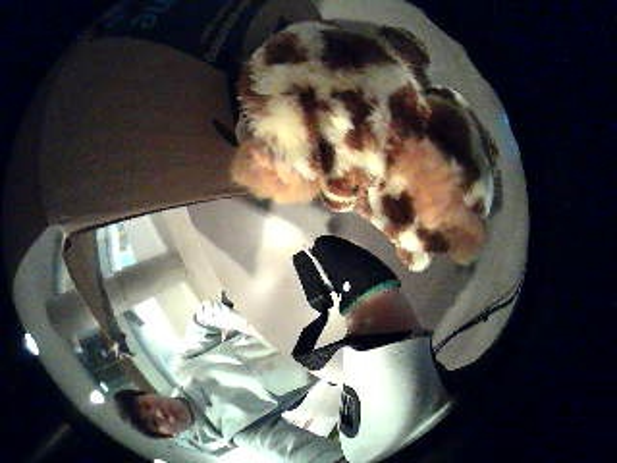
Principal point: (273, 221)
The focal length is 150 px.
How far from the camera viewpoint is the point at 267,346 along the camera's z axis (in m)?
0.403

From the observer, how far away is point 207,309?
49.2 cm

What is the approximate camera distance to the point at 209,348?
418 millimetres

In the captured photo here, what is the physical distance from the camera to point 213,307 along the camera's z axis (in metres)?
0.495

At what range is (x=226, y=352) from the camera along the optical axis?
1.243 feet
